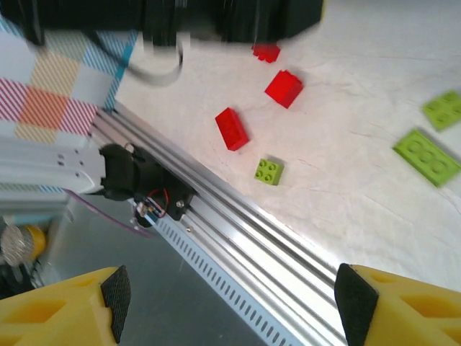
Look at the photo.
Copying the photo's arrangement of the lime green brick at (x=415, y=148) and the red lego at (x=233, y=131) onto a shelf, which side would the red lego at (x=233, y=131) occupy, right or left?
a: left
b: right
a

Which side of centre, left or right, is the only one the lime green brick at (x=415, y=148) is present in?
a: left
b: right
b

